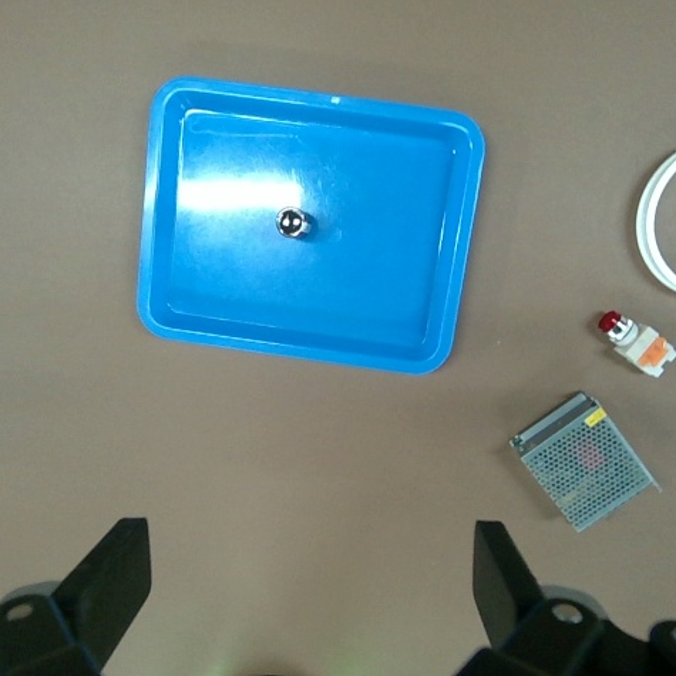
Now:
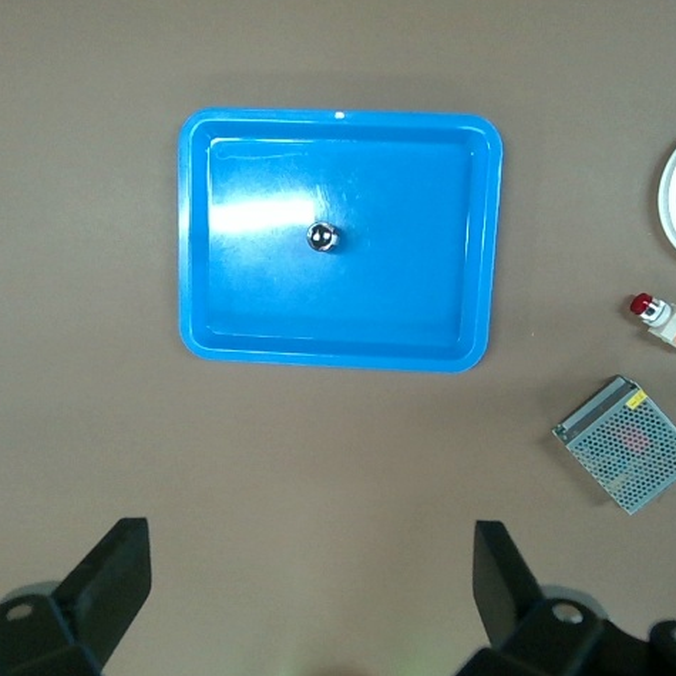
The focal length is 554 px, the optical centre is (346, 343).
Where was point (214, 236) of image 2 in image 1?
[181, 212]
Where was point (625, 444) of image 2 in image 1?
[580, 461]
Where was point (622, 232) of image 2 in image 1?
[598, 247]
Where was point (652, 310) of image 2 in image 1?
[619, 329]
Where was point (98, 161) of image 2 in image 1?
[66, 121]
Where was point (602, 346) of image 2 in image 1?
[567, 360]
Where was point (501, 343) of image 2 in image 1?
[466, 349]
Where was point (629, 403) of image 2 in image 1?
[588, 420]
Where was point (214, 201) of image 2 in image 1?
[184, 175]
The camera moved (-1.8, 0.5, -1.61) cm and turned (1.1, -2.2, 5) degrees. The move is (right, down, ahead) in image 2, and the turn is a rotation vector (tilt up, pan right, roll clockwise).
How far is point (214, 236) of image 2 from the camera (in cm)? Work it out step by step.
In image 1: (181, 212)
Lens distortion: small
With the camera's turn undone = (181, 212) rotated by (-1.1, 2.2, -5) degrees = (194, 238)
Shift in x = 194 - 214 = -20 px
Pixels from centre = 194 - 346 = -152 px
Depth = (focal length * move right - pixels from centre * move ahead) / shift = (554 * (-1.8) - (-152) * (-1.61)) / (-20) = (-997.2 - 244.72) / (-20) = -1241.92 / (-20) = 62.1 cm
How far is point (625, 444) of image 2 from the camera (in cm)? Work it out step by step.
In image 1: (580, 461)
Lens distortion: small
With the camera's turn undone = (580, 461) rotated by (-1.1, 2.2, -5) degrees = (617, 452)
Shift in x = 617 - 625 = -8 px, too small to triangulate
Depth: about 59.0 cm
